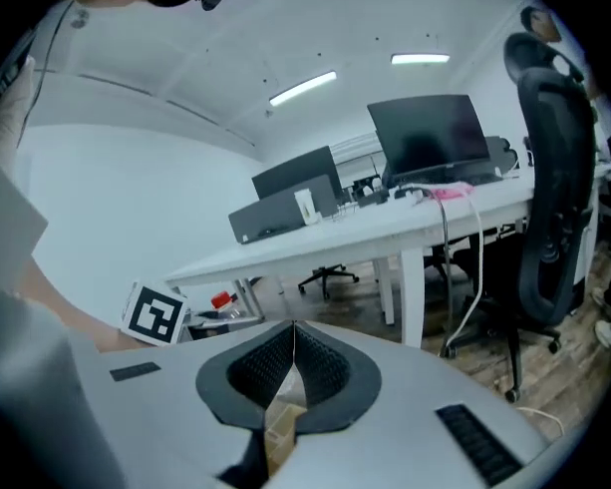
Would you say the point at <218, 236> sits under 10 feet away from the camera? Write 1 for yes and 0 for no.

1

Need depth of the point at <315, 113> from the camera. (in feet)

around 9.4 feet

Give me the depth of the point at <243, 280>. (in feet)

around 4.2 feet

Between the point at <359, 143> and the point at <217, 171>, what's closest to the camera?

the point at <217, 171>

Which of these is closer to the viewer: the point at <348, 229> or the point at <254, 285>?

the point at <348, 229>

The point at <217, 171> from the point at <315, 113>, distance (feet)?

around 8.5 feet

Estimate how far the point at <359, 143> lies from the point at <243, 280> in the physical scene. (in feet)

around 11.6 feet

